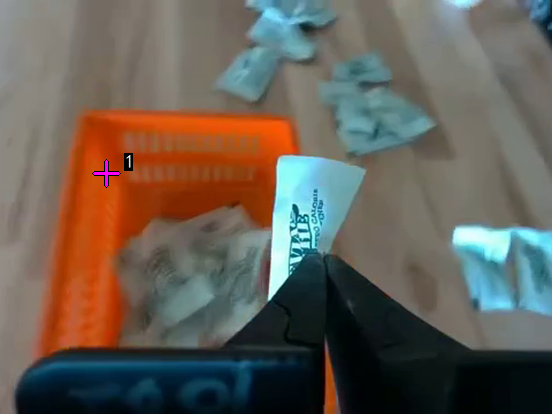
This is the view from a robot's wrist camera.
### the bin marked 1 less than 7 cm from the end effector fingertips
no

